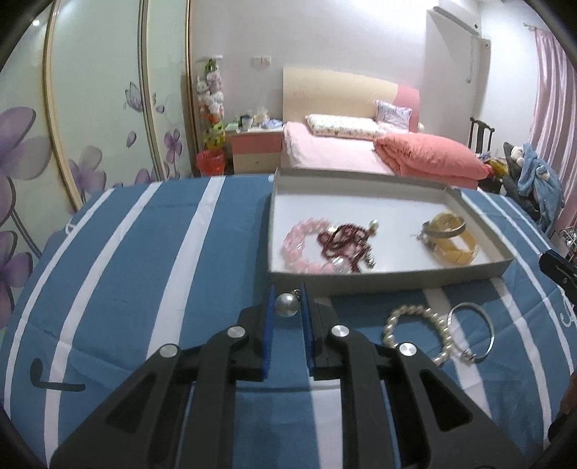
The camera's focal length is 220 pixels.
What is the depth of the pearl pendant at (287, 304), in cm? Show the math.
Physical size: about 1.5 cm
Edge pixels: (287, 292), (287, 317)
Apparent size = 317 - 292 = 25 px
Depth = focal length * physical size / apparent size = 220 * 1.5 / 25 = 13.2 cm
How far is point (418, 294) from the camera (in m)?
0.192
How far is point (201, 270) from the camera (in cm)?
21.5
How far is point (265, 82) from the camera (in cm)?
169.4
